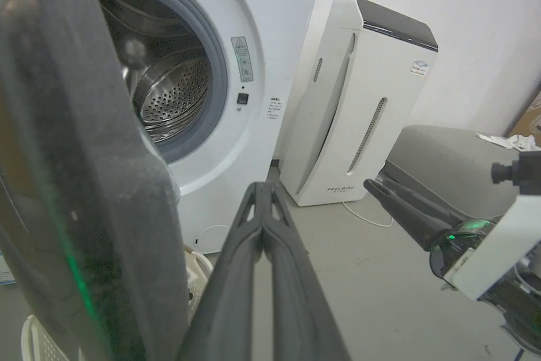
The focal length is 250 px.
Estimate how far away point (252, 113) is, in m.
0.53
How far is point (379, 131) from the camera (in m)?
0.91
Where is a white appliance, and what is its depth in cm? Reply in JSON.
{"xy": [378, 48], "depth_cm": 70.1}
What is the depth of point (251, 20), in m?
0.41
